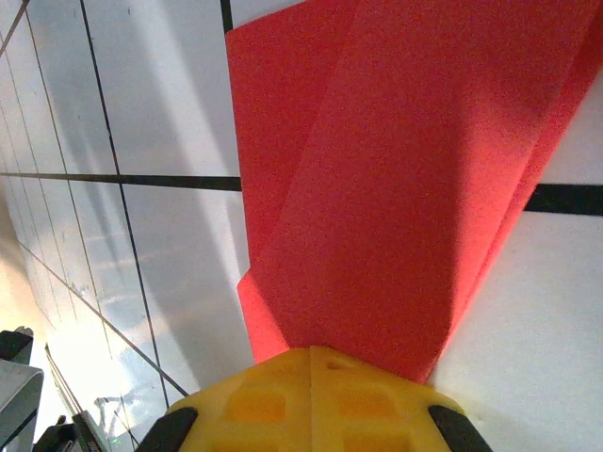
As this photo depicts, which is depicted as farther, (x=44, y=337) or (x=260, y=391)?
(x=44, y=337)

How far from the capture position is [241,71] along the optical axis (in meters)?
0.084

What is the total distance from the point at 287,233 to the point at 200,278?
5.9cm

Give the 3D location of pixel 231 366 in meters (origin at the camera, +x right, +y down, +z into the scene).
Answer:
(-0.025, 0.048, 0.131)

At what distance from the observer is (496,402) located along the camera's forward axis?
6.2 centimetres

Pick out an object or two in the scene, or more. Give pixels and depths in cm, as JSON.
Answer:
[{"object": "paper", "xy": [405, 169], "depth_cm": 5.9}]

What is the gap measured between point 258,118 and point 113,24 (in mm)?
91

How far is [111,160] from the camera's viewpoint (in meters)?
0.170

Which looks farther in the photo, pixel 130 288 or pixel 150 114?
pixel 130 288

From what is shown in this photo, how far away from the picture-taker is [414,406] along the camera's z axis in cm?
6.2

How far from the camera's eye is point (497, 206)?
51mm

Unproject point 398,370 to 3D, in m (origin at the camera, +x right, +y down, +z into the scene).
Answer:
(0.019, 0.028, 0.073)

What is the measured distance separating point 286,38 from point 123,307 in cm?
19.1

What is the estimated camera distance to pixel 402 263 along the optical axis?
0.212ft

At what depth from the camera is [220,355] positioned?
13.5cm

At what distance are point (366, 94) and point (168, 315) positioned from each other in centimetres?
13.9

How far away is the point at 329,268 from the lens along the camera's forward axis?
0.078 m

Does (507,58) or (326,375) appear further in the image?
(326,375)
